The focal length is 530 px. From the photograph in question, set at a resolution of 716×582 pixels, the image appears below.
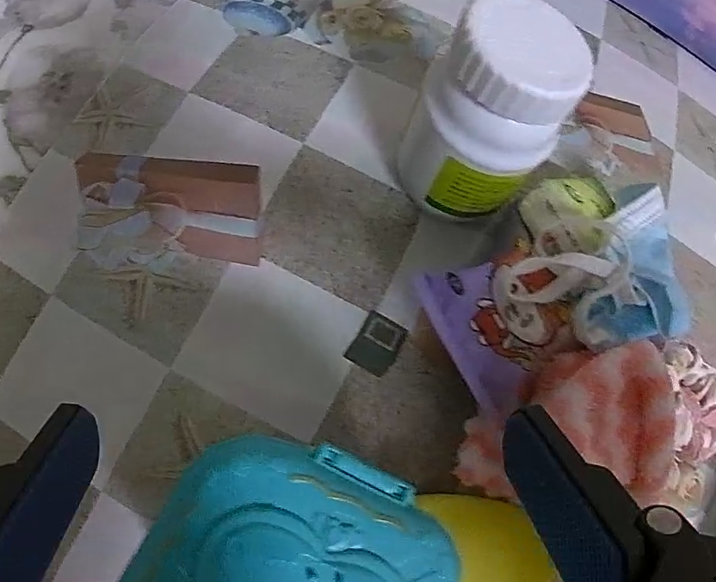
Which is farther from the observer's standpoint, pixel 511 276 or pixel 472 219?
pixel 472 219

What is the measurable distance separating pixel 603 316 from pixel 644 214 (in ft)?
0.224

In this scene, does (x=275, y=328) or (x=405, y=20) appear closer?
(x=275, y=328)

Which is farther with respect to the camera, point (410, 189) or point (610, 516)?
point (410, 189)

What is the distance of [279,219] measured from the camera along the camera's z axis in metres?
0.238

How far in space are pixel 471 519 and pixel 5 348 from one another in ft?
0.697

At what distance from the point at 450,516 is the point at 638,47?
33.3 cm

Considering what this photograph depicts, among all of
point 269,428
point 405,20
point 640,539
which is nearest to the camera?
point 640,539

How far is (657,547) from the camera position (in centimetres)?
6.8

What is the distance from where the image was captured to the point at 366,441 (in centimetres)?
21.6

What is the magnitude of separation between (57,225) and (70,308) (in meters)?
0.043

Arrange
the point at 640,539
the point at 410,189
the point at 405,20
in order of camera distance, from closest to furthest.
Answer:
the point at 640,539 → the point at 410,189 → the point at 405,20

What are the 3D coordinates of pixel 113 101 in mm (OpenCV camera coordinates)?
(-128, -100, 244)

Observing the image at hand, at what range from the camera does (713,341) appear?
0.837 ft

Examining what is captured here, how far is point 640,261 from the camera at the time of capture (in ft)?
0.664

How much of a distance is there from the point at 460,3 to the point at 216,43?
6.19 inches

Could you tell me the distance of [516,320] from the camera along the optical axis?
194mm

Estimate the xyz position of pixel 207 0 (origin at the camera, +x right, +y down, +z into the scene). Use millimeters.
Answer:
(-86, -174, 272)

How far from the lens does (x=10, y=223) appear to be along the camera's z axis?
217 millimetres

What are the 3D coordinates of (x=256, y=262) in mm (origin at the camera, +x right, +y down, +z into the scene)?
(-45, -13, 230)

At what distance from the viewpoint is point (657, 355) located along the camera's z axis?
17.2cm

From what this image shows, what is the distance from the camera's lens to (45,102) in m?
0.238

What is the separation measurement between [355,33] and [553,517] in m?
0.269
